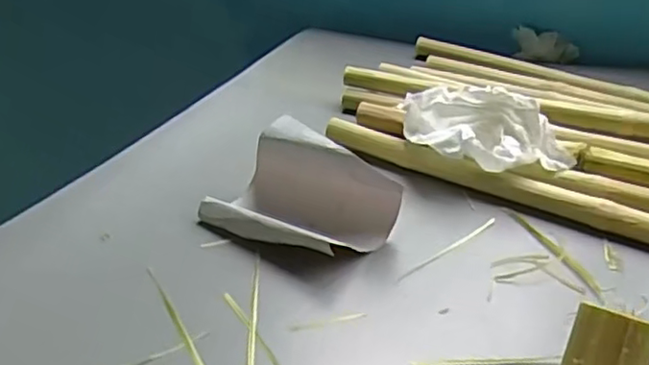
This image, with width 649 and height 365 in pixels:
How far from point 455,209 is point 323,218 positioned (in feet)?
0.322

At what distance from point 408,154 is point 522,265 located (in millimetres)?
133

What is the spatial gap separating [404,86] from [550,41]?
208 millimetres

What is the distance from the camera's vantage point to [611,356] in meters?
0.136

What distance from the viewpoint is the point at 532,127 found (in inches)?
19.30

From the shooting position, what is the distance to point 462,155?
470 millimetres

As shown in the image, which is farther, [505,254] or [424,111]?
[424,111]

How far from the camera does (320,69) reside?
0.705m

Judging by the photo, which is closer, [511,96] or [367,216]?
[367,216]

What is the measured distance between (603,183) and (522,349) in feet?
0.574

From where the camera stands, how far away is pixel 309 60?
2.338 feet

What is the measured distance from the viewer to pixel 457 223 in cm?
45.2

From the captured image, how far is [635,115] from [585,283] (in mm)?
195

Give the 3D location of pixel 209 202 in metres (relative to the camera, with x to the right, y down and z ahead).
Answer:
(-0.080, 0.014, 0.445)

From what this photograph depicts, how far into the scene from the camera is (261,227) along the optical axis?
1.378ft

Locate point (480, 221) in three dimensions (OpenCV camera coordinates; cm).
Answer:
(11.1, 2.8, 45.5)

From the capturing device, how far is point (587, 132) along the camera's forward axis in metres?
0.523

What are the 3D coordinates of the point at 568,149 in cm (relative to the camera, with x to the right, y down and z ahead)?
(18.5, -2.5, 48.7)

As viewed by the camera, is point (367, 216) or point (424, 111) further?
point (424, 111)

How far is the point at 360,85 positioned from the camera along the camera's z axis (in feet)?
1.979

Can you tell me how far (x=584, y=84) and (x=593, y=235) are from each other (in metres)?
0.234
